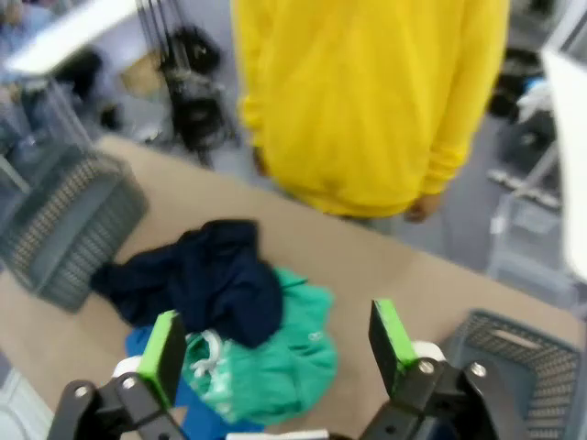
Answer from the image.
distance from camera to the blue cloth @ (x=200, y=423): 43.2 cm.
